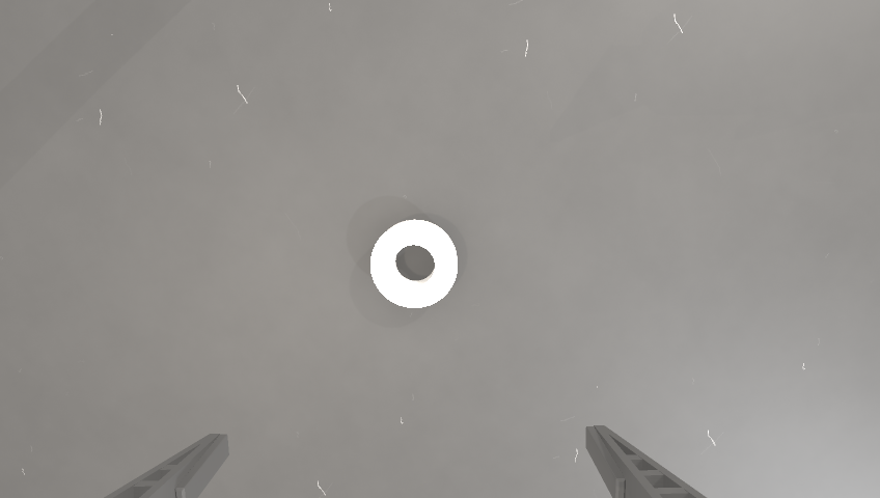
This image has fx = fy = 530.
**fingers -> the surface at (734,240): lateral, vertical, depth?
A. left: 241 millimeters, then up: 17 millimeters, then forward: 281 millimeters
B. right: 241 millimeters, then up: 17 millimeters, then forward: 281 millimeters**
B

**Estimate the straight-line distance from the gripper tips to the surface at (351,55).
A. 332 millimeters
B. 692 millimeters**
A

**How far away along the pointing direction is the roll of tape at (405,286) from the gripper fingertips?
A. 136 millimeters
B. 530 millimeters
C. 69 millimeters
D. 268 millimeters**
D

**Figure out whether the roll of tape lies left or right of the hand.
A. right
B. left**
B

**How close are the fingertips to the surface at (301,380), distance-wise?
A. 202 millimeters
B. 325 millimeters**
B

